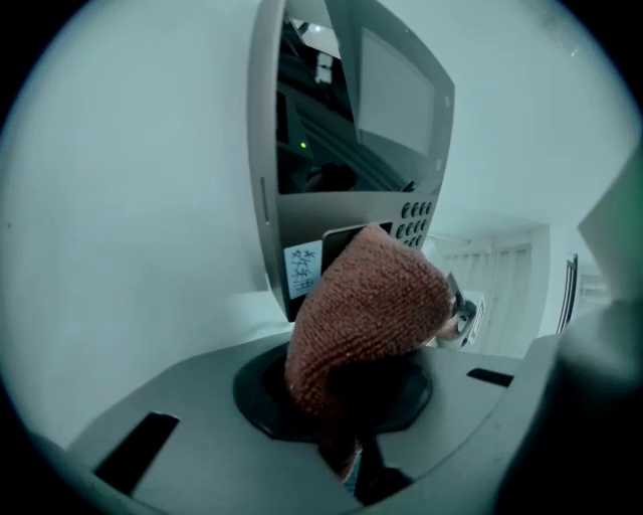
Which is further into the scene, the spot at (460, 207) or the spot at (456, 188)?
The spot at (460, 207) is the farther one.
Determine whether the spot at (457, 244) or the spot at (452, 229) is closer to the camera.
The spot at (452, 229).
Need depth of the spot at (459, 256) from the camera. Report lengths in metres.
Around 2.1 m.
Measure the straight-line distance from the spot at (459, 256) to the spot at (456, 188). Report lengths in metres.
Around 2.1 m, point to point.
